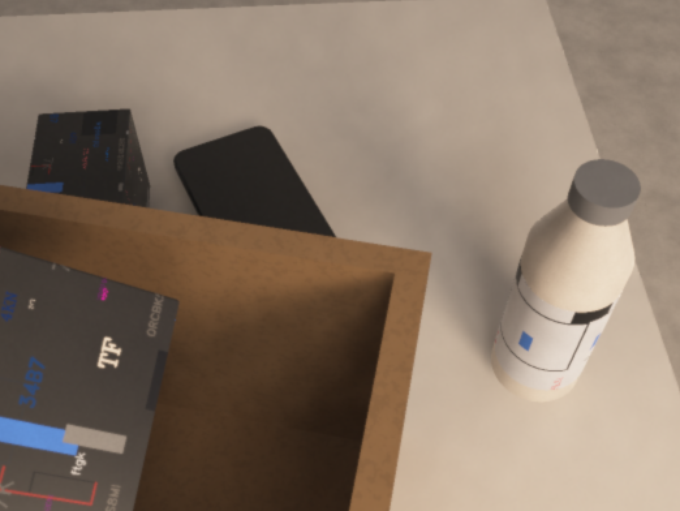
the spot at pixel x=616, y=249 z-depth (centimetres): 40
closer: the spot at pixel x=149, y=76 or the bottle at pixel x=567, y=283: bottle at pixel x=567, y=283
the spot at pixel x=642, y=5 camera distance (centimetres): 178
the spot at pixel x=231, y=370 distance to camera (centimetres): 44
